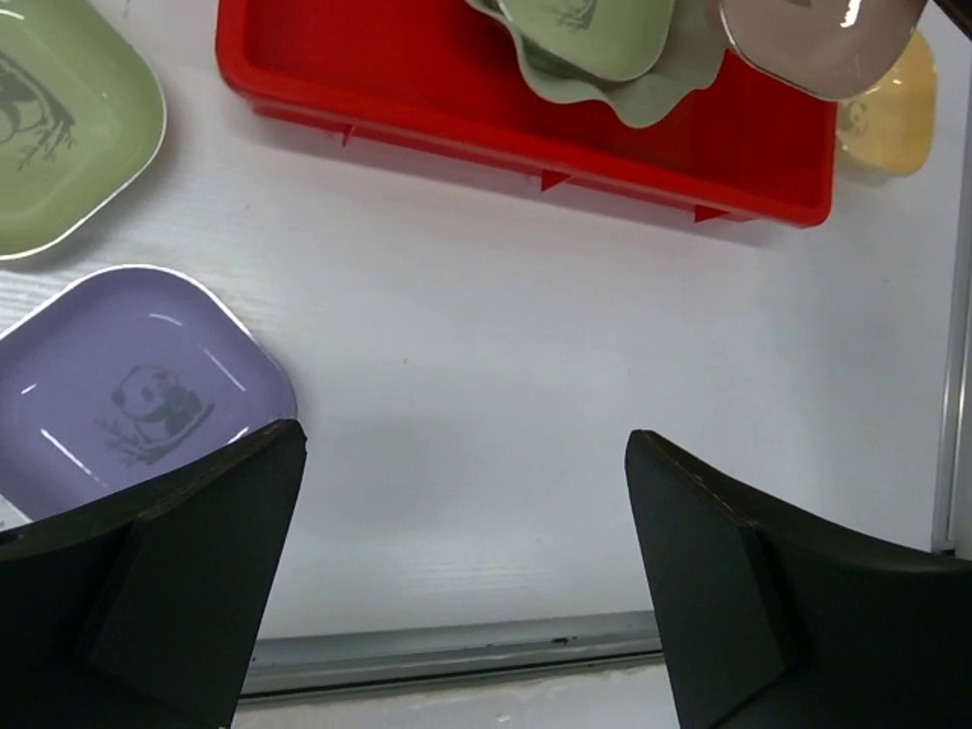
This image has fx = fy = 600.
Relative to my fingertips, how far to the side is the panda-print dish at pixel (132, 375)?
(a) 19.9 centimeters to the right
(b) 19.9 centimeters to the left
b
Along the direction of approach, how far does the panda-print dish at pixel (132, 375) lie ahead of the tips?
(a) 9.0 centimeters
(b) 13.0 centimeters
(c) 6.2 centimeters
b
